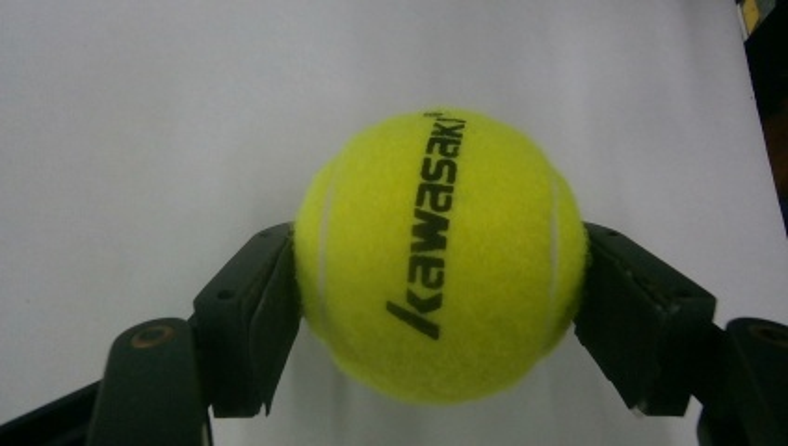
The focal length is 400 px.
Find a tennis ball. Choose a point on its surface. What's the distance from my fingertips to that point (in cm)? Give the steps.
Where the fingertips would meet: pixel (428, 250), depth ≈ 11.4 cm
Tennis ball: pixel (439, 236), depth ≈ 5.8 cm
Forward = object depth - fingertip depth = 5.8 - 11.4 = -5.6 cm
Right of the fingertips ≈ -0.3 cm
Down from the fingertips ≈ -0.5 cm
Total distance = √(forward² + right² + down²) = √((-5.6)² + (-0.3)² + (-0.5)²) = 5.6 cm
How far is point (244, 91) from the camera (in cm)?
13.7
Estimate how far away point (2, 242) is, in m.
0.115
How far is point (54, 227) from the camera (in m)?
0.118
